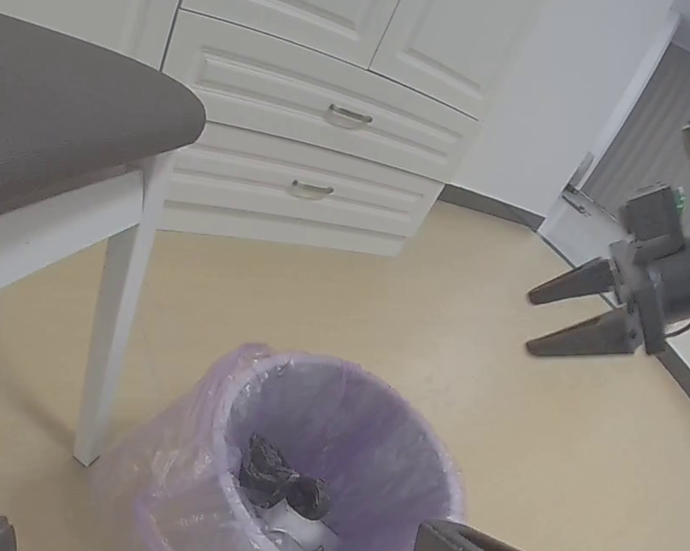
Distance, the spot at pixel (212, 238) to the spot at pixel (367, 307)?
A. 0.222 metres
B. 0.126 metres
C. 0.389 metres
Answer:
C. 0.389 metres
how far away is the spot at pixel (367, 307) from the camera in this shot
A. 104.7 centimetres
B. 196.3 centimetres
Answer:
A. 104.7 centimetres
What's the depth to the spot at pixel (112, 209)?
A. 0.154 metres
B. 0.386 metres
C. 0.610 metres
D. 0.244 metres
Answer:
D. 0.244 metres
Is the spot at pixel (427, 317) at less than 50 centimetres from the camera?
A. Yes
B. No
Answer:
B. No
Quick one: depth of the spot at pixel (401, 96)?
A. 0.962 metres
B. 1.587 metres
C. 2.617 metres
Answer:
A. 0.962 metres
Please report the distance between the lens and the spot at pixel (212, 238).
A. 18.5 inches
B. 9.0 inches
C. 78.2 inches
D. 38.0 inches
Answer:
D. 38.0 inches
